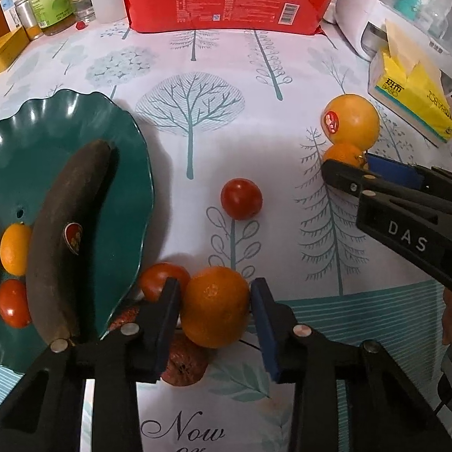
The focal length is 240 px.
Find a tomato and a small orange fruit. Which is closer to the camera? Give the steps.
Tomato: pixel (240, 197), depth ≈ 14.9 cm
Small orange fruit: pixel (214, 304), depth ≈ 11.0 cm
Compare the depths: 11.0 < 14.9
Closer to the camera: small orange fruit
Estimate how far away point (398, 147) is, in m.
0.20
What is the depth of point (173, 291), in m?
0.11
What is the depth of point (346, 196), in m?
0.18
